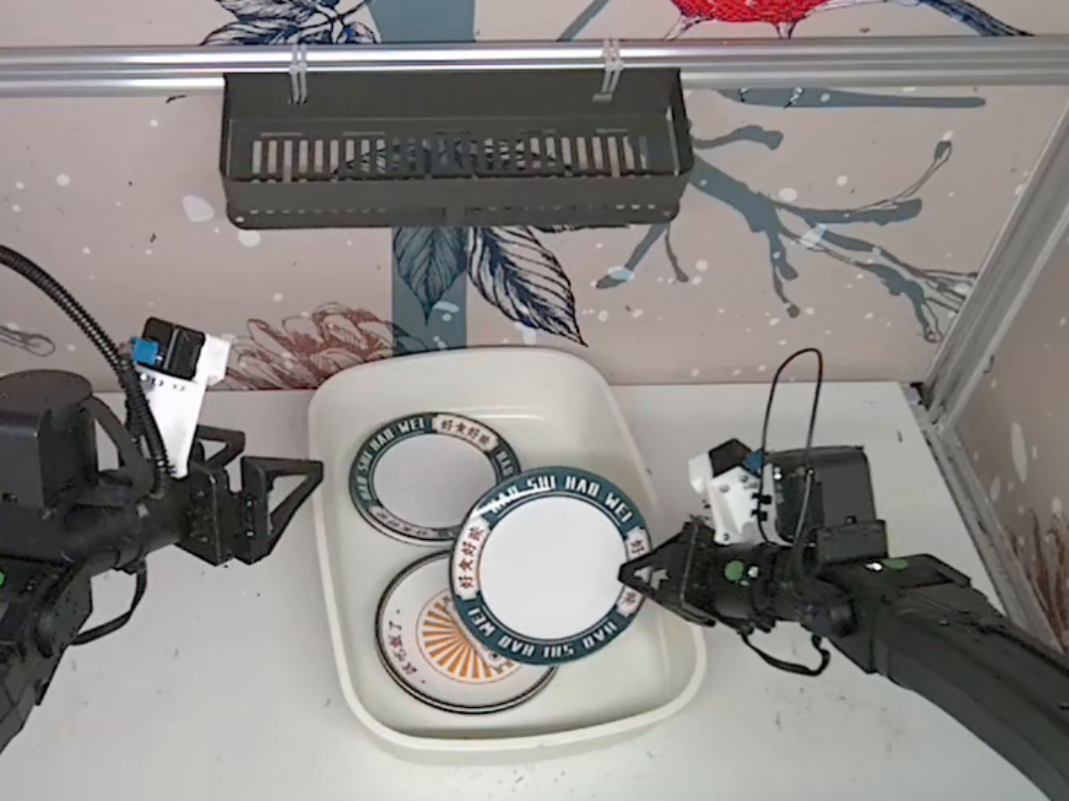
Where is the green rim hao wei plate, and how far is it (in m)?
(414, 472), 1.159 m
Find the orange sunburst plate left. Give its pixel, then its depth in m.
(430, 652), 0.997 m
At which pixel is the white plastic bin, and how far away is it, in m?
(481, 514), 0.959 m
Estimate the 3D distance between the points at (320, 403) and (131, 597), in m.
0.486
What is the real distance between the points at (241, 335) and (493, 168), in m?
0.345
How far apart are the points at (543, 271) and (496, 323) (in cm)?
8.1
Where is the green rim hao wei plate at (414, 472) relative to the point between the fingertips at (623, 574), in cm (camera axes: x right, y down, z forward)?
-17.1, -9.1, 25.8
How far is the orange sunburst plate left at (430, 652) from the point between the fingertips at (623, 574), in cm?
20.4
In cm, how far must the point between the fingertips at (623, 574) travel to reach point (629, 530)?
3.9
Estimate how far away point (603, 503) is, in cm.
92.5
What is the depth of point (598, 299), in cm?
118.5
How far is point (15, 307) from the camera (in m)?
1.177
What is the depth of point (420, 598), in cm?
102.9
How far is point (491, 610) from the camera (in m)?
0.932
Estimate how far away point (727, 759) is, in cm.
94.5
